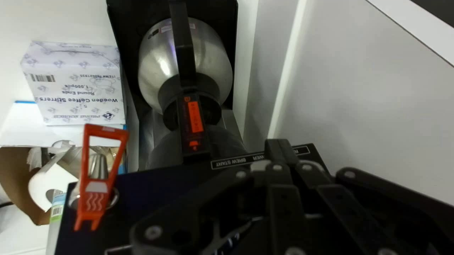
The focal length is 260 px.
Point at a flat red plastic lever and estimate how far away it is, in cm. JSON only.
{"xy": [94, 202], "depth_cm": 15.7}
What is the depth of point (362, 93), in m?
0.268
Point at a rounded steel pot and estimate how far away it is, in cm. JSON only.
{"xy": [154, 63], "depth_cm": 42.4}
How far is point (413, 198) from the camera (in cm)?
10.3
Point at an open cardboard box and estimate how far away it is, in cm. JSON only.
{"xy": [21, 191], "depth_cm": 61.9}
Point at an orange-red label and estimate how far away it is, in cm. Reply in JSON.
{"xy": [194, 117], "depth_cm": 25.8}
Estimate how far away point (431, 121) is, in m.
0.198
